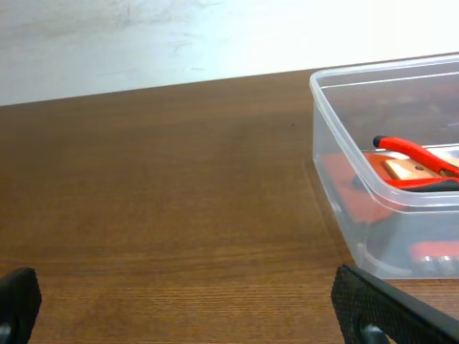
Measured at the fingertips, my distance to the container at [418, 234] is 179 mm.
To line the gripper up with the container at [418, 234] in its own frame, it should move 147 mm to the right and 49 mm down.
